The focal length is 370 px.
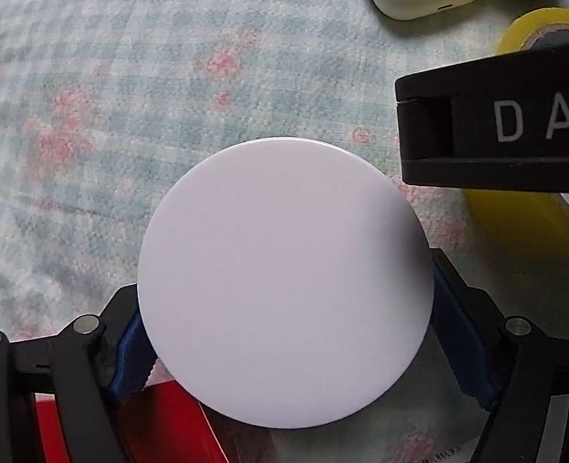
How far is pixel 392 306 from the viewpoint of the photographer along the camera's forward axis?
0.07 metres

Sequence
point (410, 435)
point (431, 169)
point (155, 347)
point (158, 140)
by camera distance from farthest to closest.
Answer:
point (158, 140), point (410, 435), point (155, 347), point (431, 169)

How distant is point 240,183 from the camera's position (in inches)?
3.21

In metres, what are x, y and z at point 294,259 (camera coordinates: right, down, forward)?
(0.002, 0.006, 0.078)

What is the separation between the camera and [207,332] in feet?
0.26

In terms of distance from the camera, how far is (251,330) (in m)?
0.08

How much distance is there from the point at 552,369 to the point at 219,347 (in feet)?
0.24

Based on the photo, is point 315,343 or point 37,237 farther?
point 37,237

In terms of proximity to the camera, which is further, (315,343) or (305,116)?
(305,116)

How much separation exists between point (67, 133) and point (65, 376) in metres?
0.12

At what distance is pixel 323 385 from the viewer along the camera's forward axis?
0.246 ft

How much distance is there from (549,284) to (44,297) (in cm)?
21.4

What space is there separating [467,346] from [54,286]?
0.517ft

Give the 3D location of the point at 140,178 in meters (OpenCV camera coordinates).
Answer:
(-0.058, -0.020, 0.140)

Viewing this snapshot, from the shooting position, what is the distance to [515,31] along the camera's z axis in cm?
9.3

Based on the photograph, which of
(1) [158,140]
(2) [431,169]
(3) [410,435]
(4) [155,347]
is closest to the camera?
(2) [431,169]

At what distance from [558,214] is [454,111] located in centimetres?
6.3

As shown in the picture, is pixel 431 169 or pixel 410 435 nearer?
pixel 431 169

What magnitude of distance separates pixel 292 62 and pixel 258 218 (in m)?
0.09

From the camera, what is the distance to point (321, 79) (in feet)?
0.45

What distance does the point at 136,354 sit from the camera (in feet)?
0.28

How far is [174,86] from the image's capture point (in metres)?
0.14

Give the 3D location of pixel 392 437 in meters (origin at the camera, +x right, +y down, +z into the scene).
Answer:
(0.039, 0.081, 0.121)
